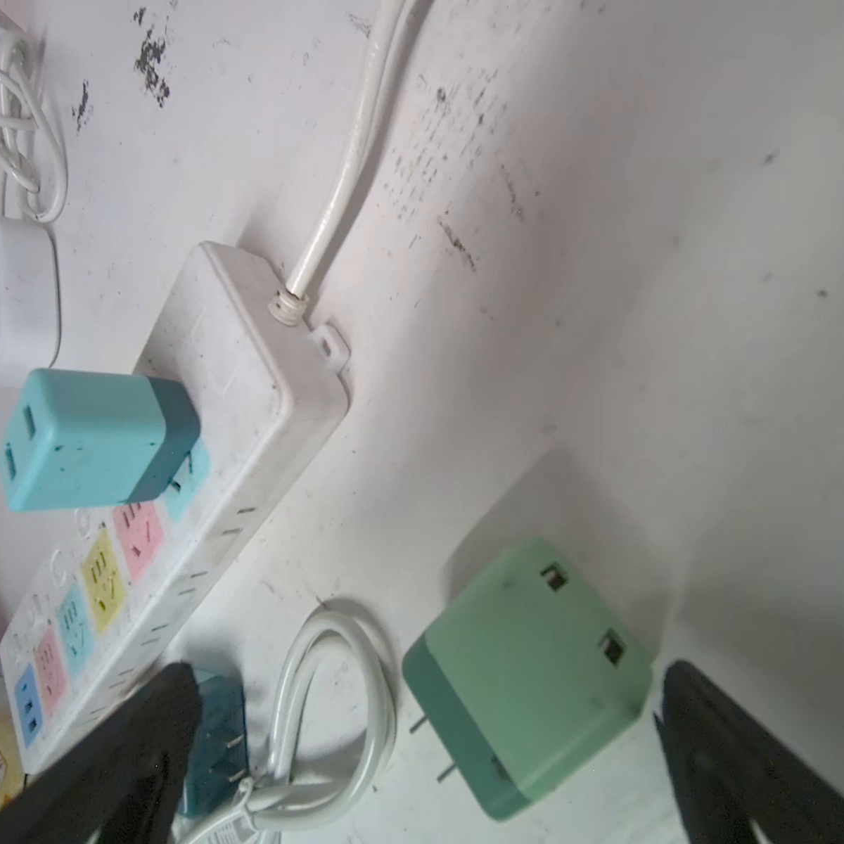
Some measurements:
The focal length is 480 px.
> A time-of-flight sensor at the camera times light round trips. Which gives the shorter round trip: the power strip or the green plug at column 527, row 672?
the green plug
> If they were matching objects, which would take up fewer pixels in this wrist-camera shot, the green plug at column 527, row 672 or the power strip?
the power strip
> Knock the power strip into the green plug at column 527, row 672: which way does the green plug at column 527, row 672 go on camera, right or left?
right
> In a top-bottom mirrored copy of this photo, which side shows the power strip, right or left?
left
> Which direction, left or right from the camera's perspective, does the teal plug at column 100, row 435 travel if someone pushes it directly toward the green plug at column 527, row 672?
right
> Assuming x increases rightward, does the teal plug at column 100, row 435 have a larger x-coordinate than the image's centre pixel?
no
